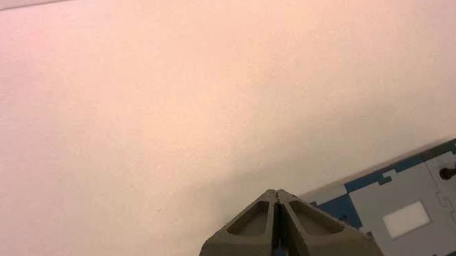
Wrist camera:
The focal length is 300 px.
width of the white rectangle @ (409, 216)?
roughly 1.0 inches
